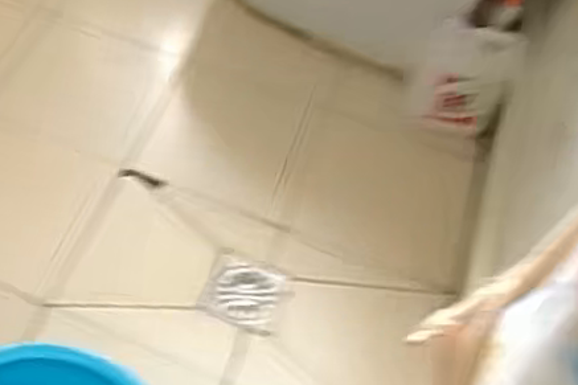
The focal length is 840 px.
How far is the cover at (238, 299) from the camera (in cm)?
137.8
